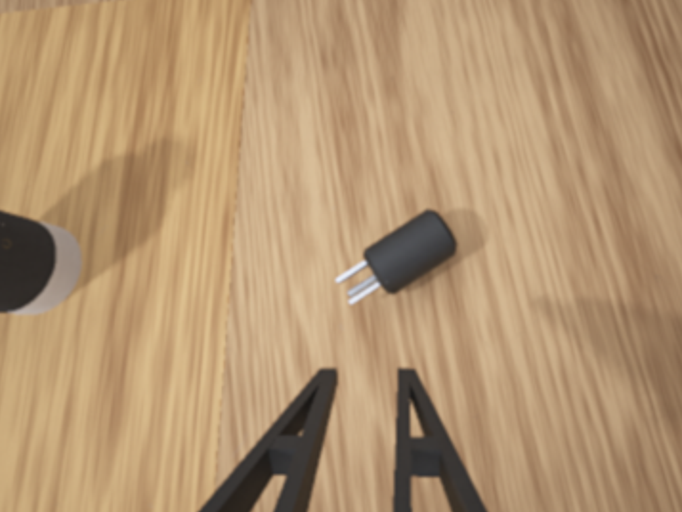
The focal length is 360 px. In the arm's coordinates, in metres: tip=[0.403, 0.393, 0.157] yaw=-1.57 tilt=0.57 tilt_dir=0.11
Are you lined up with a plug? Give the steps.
Plug: pixel (404, 255)
Spot straight below the gripper: (401, 353)
Offset right in the picture ~ 0.004 m
Offset up in the picture ~ 0.046 m
Picture right, in the arm's axes = (cos(yaw), sin(yaw)) = (cos(-1.57), sin(-1.57)) = (0.001, -1.000)
Picture up, in the arm's axes = (-sin(yaw), cos(yaw)) = (1.000, 0.001)
Move = offset right * picture right + offset up * picture up = 0.004 * (0.001, -1.000) + 0.046 * (1.000, 0.001) = (0.046, -0.004) m
Goal = tip + move = (0.403, 0.393) + (0.046, -0.004) = (0.449, 0.389) m
Distance to move = sqrt(0.046**2 + (-0.004)**2) = 0.046 m
Lined up (within 0.02 m)? 0.046 >= 0.02, so no
